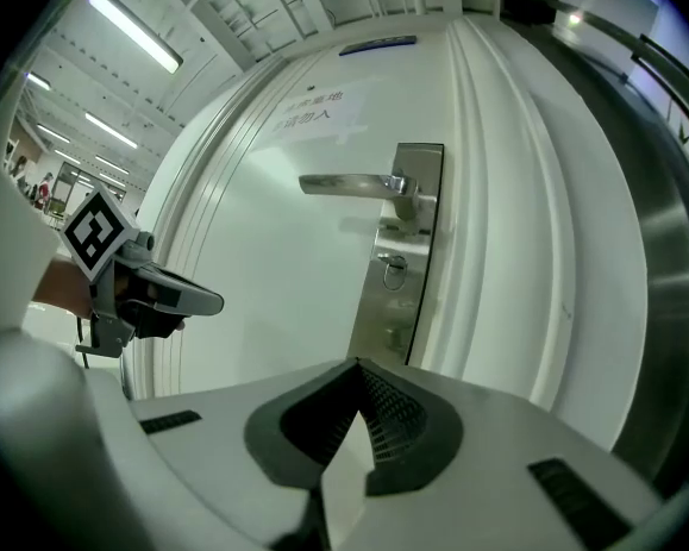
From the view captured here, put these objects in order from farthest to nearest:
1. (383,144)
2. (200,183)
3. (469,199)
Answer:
(200,183) > (383,144) > (469,199)

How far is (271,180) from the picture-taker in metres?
0.337

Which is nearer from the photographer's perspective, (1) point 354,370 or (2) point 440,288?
(1) point 354,370

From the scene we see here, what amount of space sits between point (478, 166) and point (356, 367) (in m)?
0.247

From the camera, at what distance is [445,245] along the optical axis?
7.24 inches

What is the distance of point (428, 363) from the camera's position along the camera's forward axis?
0.528 feet

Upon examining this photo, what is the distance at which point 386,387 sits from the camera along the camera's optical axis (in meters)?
0.077

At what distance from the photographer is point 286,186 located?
31.4 cm

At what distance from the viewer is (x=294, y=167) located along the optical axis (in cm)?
31.9

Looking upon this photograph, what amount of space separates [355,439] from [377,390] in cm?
17.6

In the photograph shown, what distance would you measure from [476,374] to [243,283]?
13.98 inches

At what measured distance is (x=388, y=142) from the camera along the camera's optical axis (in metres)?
0.250

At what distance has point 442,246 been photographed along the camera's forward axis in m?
0.185

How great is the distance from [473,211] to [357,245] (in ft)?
0.471

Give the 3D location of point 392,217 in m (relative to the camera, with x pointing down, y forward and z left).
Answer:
(-0.073, 0.213, -0.059)

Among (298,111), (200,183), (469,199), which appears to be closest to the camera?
(469,199)

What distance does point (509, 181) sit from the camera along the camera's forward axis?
134 mm

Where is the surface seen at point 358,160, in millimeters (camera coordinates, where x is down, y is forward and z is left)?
(-188, 264, -21)

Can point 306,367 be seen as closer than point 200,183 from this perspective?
Yes

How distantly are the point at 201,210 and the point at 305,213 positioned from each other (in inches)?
16.33

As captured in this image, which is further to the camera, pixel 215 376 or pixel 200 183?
pixel 200 183

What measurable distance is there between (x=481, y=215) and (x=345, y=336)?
0.676 ft

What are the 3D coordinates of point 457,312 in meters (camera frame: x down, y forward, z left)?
(0.035, 0.150, -0.107)
